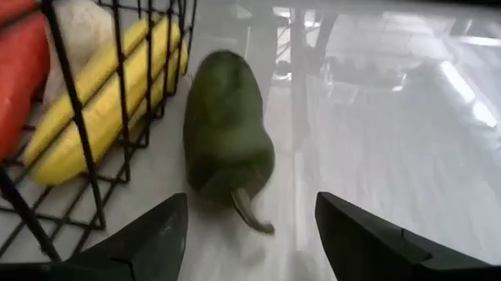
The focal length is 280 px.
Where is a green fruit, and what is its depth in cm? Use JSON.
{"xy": [226, 139], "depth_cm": 12.7}
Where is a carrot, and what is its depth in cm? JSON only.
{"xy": [6, 78], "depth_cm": 14.8}
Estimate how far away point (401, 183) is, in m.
0.162
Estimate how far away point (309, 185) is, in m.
0.158
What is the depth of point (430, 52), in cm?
27.9
